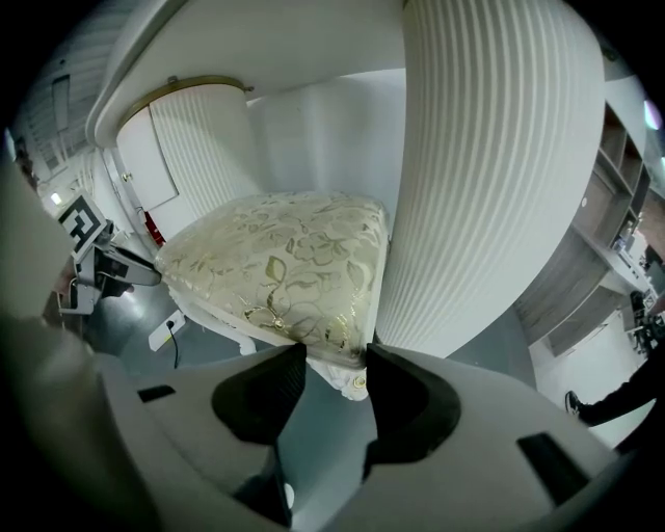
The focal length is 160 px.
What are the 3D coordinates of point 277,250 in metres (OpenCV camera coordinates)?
(-0.051, -0.013, 0.138)

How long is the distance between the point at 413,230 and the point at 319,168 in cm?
53.3

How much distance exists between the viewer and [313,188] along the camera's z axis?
623 millimetres

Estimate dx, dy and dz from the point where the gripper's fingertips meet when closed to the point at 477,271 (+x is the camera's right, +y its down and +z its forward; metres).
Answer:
(0.164, -0.046, 0.029)

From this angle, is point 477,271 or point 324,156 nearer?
point 477,271

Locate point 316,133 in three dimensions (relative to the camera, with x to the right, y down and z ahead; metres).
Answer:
(-0.064, -0.481, 0.471)

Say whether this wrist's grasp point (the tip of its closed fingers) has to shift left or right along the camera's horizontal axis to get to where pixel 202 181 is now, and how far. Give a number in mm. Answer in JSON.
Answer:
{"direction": "left", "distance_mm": 304}

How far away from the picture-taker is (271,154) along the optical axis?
1.803 feet

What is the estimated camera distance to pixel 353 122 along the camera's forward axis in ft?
1.373

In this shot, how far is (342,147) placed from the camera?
487 mm

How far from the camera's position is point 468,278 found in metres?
0.146

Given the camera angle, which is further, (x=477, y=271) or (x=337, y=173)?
(x=337, y=173)

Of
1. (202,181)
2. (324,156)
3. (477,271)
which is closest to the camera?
(477,271)

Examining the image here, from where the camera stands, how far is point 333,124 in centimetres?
43.8

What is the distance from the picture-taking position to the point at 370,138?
0.442m

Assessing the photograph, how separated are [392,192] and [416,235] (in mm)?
458

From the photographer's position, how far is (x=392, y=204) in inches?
22.70

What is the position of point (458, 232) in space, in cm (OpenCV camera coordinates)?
(12.4, -3.3, 13.0)

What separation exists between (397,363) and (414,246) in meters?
0.149

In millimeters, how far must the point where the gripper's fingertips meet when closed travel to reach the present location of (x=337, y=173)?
609

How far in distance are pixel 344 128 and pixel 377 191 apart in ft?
0.859

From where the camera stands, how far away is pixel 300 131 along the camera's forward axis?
47.4 cm

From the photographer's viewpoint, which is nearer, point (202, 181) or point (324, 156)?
point (202, 181)

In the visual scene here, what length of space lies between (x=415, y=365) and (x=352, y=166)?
2.039 feet

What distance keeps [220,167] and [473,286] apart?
1.764 feet

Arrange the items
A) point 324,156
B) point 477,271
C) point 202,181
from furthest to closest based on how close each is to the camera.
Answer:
point 324,156 > point 202,181 > point 477,271
